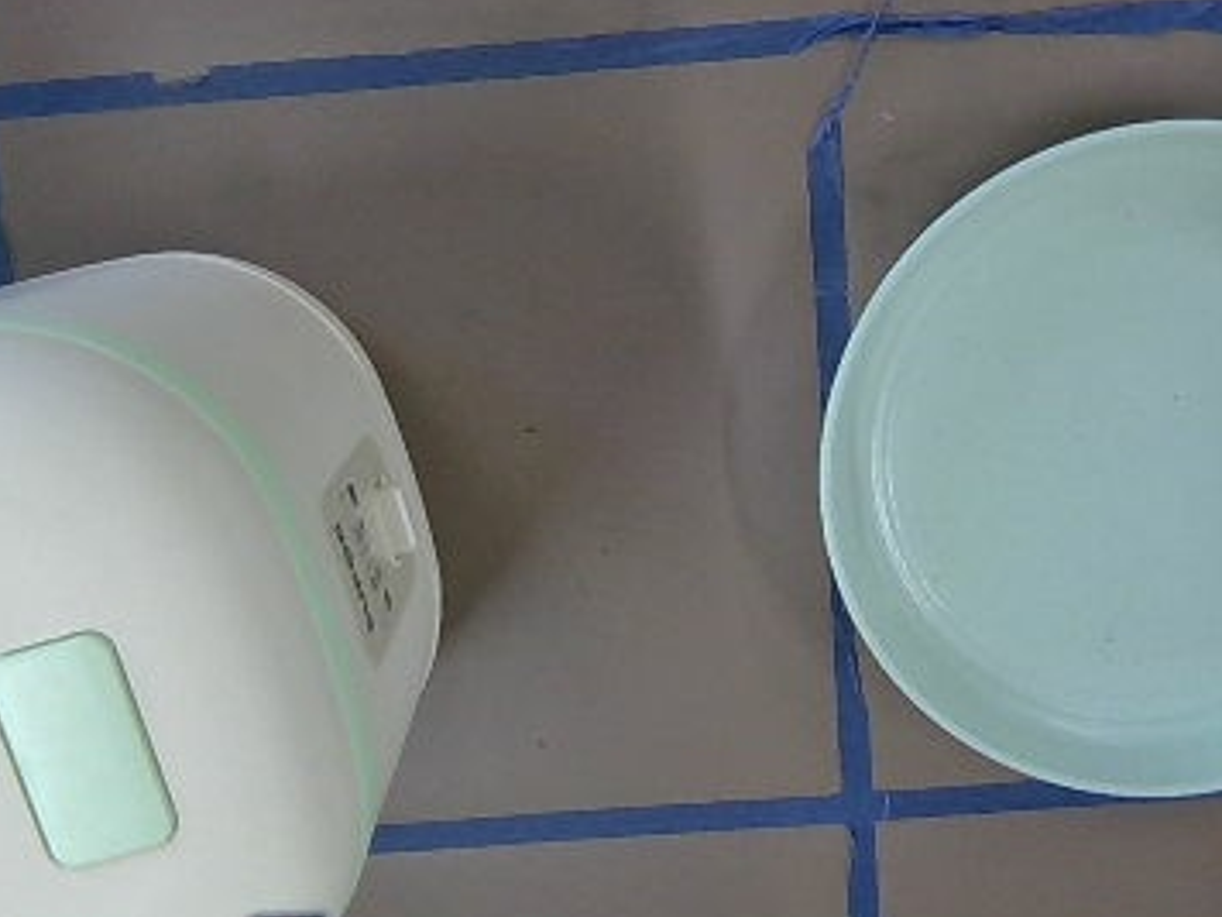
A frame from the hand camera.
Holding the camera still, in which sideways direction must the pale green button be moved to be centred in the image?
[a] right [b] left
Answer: a
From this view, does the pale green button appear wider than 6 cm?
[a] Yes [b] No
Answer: b
